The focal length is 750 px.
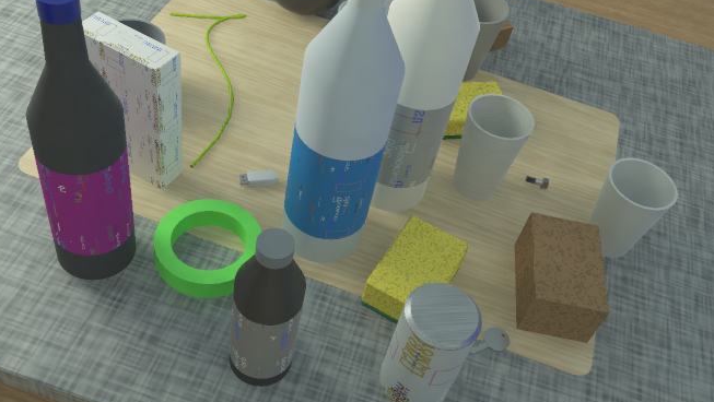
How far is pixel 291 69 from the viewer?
38.86 inches

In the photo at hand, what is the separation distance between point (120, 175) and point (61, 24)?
0.157 metres

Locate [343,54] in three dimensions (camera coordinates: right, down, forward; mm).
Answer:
(-11, -119, 604)

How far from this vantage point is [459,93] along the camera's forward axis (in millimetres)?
958

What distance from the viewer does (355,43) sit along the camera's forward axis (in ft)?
1.966

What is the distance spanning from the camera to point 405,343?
626mm

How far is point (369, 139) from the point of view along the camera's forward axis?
0.659m

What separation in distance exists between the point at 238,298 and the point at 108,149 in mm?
165

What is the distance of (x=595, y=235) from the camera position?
79.5cm

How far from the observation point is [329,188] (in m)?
0.699

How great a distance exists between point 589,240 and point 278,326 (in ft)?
1.188

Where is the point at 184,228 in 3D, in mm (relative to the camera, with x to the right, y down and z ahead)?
(-180, 29, 778)

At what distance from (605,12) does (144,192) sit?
2.334 m

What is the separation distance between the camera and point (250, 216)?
780 mm

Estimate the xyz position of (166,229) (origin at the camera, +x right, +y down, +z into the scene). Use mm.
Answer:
(-192, 29, 752)

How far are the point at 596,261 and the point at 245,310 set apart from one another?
0.377 metres

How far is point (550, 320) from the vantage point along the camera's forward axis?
29.57 inches
